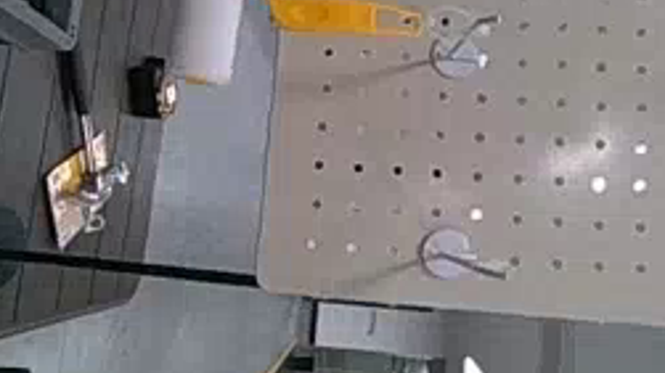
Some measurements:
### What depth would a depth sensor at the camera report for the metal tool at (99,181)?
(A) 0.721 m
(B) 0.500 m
(A) 0.721 m

